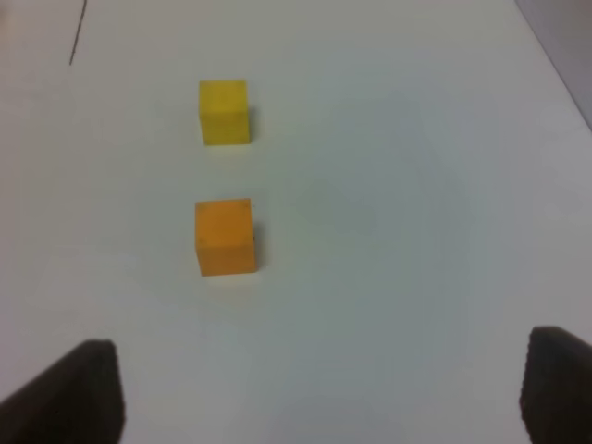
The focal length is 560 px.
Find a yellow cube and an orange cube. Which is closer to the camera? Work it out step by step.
Yellow cube: at (224, 111), depth ≈ 46.1 cm
Orange cube: at (224, 236), depth ≈ 38.3 cm
Comparison: 38.3 < 46.1
Closer to the camera: orange cube
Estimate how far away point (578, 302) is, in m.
0.411
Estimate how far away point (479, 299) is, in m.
0.410
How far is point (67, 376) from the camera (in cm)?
9.9
